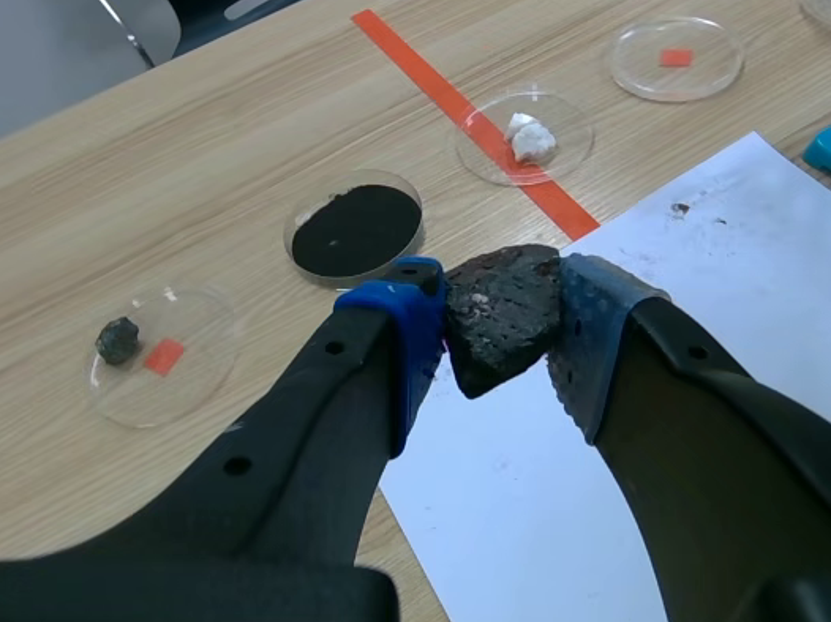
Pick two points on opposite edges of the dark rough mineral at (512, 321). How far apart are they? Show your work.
Real span: about 2.4 cm
Edges: (446, 321), (560, 321)
Span in pixels = 560 - 446 = 114 px
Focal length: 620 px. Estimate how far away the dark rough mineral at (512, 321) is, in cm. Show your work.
Distance = focal length * real span / span in pixels = 620 * 2.4 / 114 = 13.1 cm
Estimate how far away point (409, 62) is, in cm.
48.5
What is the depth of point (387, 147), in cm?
43.1
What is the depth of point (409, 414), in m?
0.13
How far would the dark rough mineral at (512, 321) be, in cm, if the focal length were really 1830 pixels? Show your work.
Distance = focal length * real span / span in pixels = 1830 * 2.4 / 114 = 38.5 cm
